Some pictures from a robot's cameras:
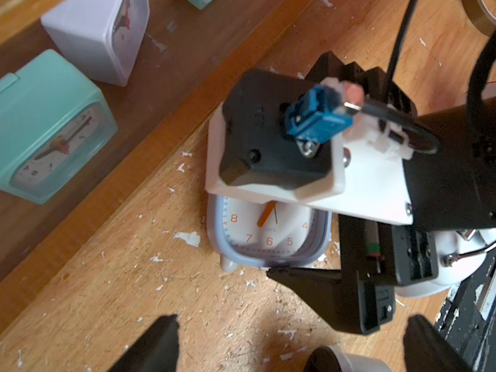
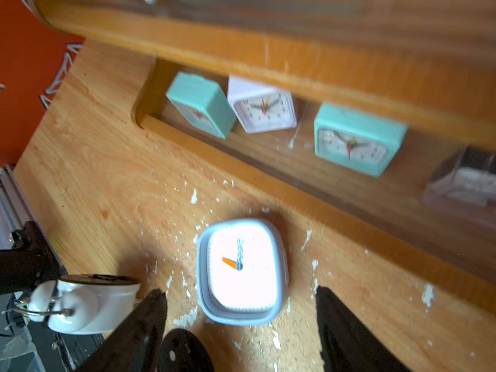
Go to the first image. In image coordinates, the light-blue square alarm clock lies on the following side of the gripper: left.
